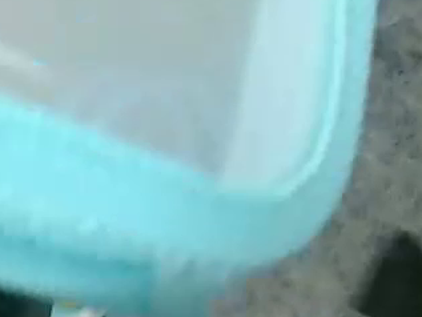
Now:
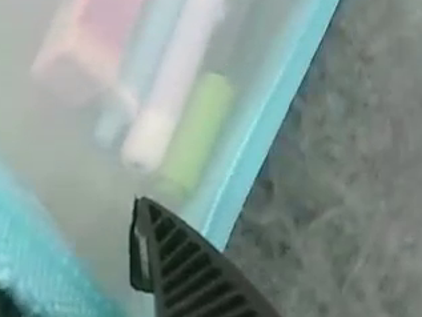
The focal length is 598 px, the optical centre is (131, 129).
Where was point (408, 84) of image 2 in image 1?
out of view
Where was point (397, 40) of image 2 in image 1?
out of view
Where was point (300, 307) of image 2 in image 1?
out of view
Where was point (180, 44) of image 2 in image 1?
out of view
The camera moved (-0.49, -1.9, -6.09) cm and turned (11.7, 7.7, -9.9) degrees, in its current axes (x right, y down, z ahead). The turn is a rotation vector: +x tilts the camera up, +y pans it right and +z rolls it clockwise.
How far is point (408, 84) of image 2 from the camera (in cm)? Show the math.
Same point in image 1: out of view, so can't triangulate
Depth by eye ≈ 24.5 cm
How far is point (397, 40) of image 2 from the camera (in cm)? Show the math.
Same point in image 1: out of view, so can't triangulate
Depth by eye ≈ 24.6 cm
